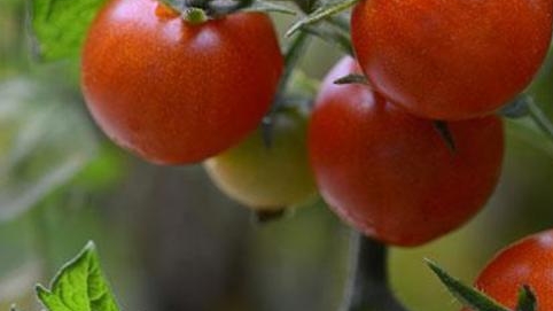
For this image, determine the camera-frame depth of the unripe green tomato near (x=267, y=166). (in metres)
0.371 m, roughly.
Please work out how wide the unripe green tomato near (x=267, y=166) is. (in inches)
I'd estimate 0.7 in.
